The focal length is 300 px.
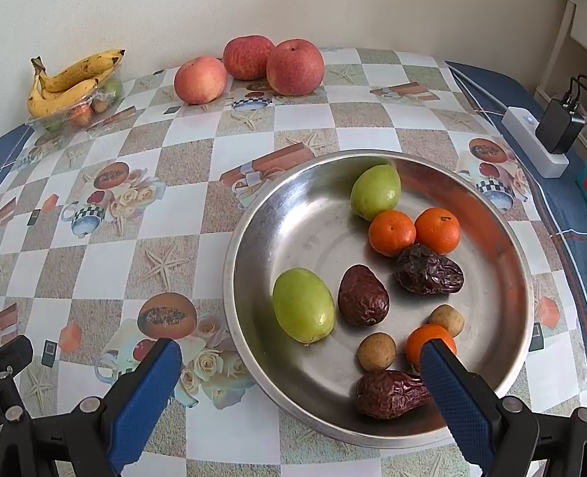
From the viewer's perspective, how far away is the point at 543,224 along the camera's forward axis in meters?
0.237

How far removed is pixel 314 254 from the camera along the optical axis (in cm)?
23.6

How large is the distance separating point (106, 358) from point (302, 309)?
16.4cm

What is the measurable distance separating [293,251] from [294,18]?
404 millimetres

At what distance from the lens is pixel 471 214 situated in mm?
228

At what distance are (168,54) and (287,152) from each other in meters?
0.355

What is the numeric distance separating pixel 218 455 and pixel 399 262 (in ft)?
0.600

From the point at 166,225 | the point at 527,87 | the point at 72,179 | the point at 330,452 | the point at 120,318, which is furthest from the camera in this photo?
the point at 527,87

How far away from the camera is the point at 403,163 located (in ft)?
0.812

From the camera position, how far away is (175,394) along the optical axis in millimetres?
181

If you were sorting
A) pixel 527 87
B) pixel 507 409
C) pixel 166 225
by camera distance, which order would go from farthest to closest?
pixel 527 87
pixel 166 225
pixel 507 409

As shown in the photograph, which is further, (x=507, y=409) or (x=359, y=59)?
(x=359, y=59)

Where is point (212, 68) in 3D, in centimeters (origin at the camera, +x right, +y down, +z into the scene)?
(-10.3, -21.7, 33.1)

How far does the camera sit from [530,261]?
218mm

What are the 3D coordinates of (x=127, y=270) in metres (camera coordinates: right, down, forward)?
(-0.146, 0.027, 0.237)

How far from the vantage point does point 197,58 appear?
1.091ft

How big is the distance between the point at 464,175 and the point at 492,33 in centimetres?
38.4

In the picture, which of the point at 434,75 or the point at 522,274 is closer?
the point at 522,274

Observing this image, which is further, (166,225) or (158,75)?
(158,75)

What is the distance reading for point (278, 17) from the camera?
1.306 feet

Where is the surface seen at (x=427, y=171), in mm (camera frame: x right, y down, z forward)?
(117, -60, 243)

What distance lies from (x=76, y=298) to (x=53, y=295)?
36 mm

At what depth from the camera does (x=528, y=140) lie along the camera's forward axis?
0.292 metres
